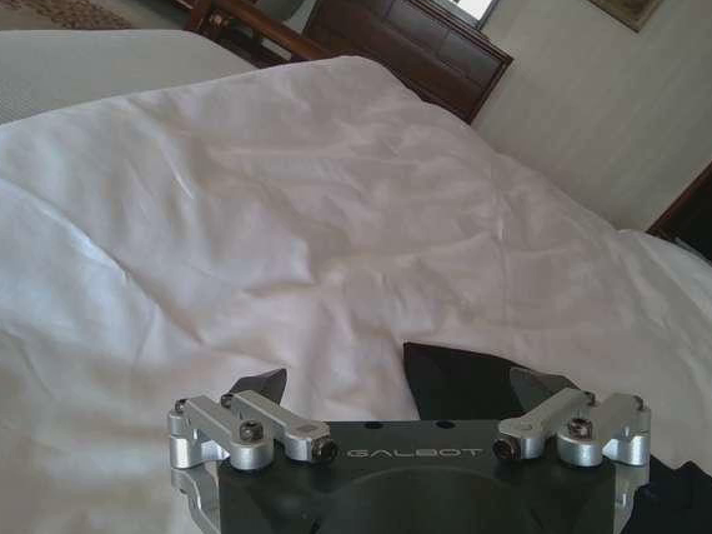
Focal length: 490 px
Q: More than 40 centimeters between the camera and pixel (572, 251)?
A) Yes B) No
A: A)
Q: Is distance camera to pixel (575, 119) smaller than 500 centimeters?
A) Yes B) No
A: A)
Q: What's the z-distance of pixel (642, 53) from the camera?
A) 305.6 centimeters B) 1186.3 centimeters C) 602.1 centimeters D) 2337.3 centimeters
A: A)
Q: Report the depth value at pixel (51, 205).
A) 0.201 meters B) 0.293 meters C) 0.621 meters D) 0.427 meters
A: B)
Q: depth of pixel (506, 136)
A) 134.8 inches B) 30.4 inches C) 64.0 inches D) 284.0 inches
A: A)
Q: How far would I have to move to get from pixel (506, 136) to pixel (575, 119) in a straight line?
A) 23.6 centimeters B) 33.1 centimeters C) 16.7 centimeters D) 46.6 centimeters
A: D)
